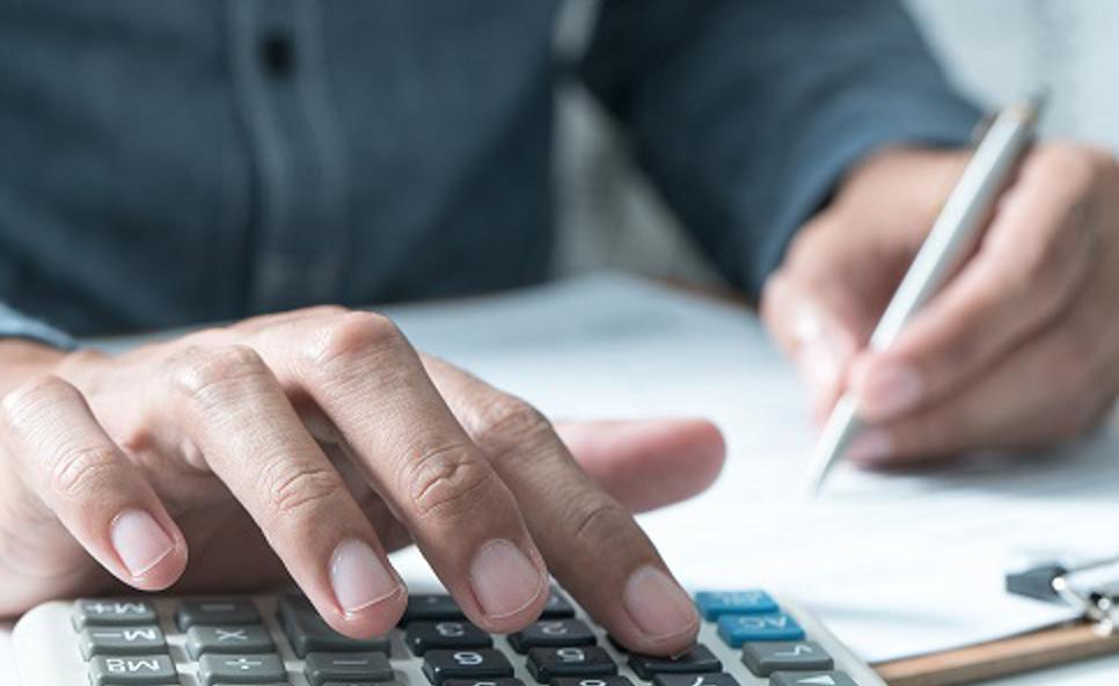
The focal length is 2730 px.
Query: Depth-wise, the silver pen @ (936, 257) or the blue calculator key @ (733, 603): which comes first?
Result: blue calculator key
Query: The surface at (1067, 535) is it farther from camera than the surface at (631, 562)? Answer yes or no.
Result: yes
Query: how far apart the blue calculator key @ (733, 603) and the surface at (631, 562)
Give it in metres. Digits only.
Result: 0.029
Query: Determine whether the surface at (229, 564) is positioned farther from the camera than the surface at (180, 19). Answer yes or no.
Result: no
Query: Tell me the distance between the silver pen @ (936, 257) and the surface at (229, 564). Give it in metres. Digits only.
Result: 0.229
